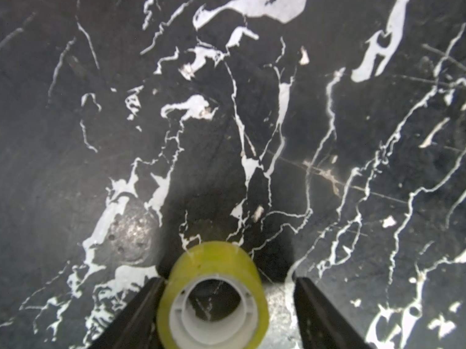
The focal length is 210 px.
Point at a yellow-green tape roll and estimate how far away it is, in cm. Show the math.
Position in the image: (229, 338)
Opposite edges: (160, 301), (265, 301)
Apparent size = 265 − 160 = 105 px
Real size ≈ 4.1 cm
Distance = focal length × real size ÷ apparent size = 210 × 4.1 ÷ 105 = 8.2 cm
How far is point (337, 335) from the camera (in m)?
0.07
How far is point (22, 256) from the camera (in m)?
0.09
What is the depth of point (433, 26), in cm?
9.3
